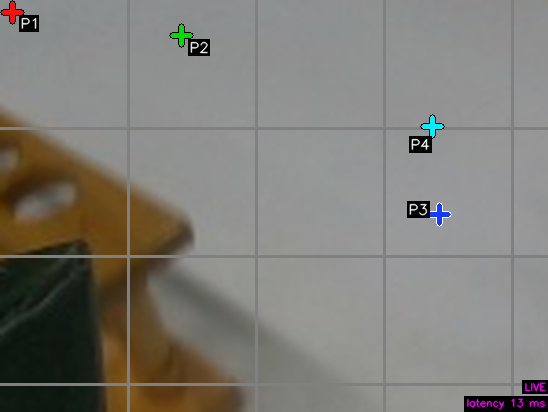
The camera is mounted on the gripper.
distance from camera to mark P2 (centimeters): 49.3
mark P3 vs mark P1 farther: mark P1
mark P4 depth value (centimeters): 38.7
